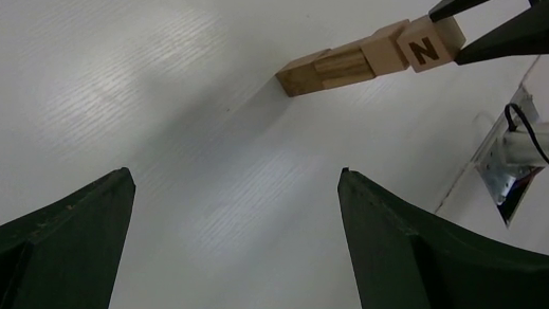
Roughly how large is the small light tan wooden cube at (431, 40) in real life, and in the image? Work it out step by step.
Physical size ≈ 3.6 cm
Endpoints: (420, 18), (443, 64)
Apparent size = √((443 - 420)² + (64 - 18)²) = 51 px
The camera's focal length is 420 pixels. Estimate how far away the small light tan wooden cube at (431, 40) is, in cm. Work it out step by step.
Distance from the camera = focal length × physical size / apparent size = 420 × 3.6 / 51 = 29.6 cm
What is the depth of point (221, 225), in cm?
38.3
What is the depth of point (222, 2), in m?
0.40
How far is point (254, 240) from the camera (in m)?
0.40
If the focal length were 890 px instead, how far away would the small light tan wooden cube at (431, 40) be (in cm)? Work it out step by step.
Distance from the camera = focal length × physical size / apparent size = 890 × 3.6 / 51 = 62.8 cm
